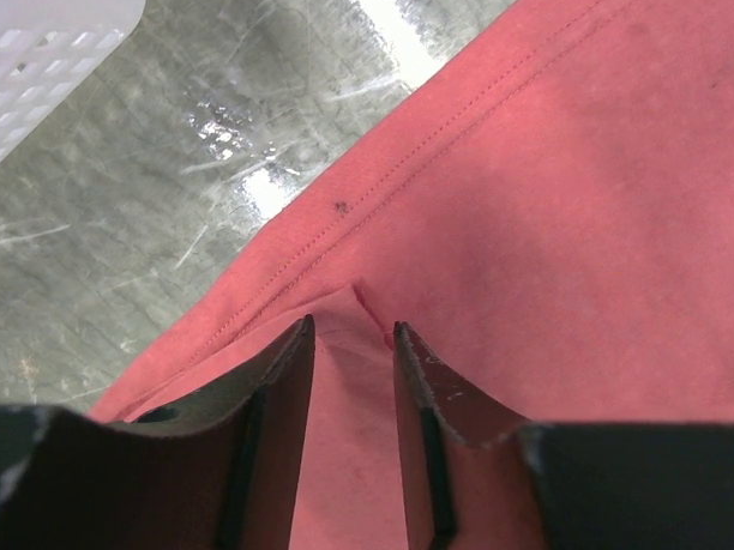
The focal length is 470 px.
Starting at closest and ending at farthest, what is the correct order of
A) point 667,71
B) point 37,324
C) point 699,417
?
point 667,71 < point 699,417 < point 37,324

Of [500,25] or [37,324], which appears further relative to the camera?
[37,324]

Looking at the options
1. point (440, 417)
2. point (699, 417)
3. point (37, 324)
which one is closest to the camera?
point (440, 417)

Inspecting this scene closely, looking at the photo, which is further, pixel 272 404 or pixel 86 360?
pixel 86 360

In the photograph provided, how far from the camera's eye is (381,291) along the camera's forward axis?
16.1 cm

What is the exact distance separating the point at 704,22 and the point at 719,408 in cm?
12.3

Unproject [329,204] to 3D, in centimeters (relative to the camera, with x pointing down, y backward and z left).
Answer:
(-2.3, -15.6, 1.2)

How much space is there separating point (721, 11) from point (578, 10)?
0.126 ft

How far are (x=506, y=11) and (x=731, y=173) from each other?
0.273ft

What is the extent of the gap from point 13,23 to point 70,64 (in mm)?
36

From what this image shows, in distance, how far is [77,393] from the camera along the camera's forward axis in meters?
0.19

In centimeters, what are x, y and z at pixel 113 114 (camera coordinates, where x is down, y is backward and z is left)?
(-5.4, -15.7, 8.5)

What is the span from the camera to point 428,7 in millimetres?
137

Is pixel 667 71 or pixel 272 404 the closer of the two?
pixel 272 404

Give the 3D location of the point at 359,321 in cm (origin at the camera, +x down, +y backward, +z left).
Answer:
(1.6, -16.5, 0.3)

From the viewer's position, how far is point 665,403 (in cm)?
16.0

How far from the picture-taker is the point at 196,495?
57mm

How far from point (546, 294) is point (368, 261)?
0.06m

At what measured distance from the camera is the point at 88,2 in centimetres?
11.1

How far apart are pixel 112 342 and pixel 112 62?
100mm

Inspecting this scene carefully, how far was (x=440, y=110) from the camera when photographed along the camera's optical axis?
144 millimetres

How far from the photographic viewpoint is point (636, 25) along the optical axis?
132 millimetres

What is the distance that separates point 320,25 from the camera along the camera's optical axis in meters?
0.14
